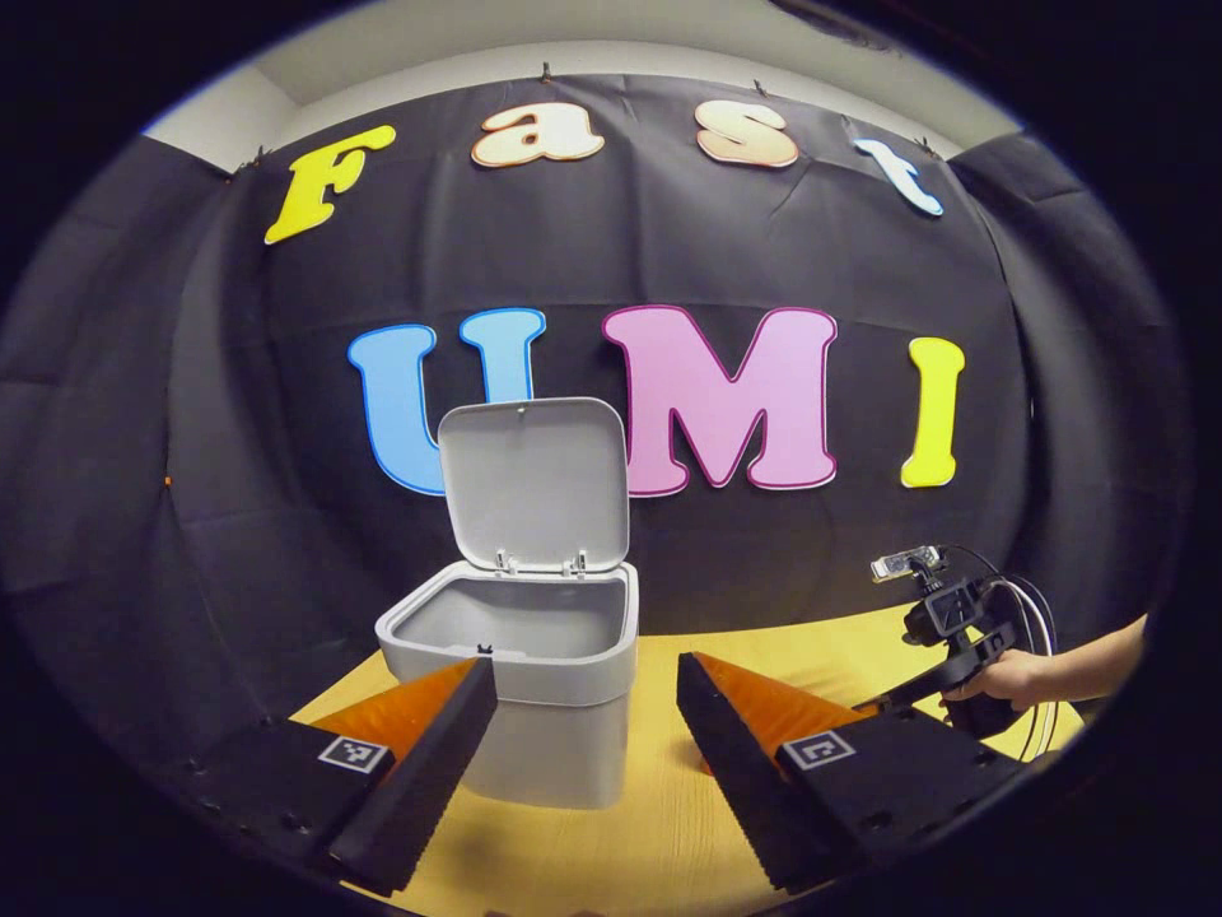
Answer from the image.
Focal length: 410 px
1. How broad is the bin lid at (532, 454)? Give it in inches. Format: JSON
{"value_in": 7.8}
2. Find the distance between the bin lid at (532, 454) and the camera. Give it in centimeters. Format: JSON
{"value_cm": 41.1}
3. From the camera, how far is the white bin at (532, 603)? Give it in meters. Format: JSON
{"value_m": 0.461}
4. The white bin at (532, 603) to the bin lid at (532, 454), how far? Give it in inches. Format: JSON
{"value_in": 8.1}
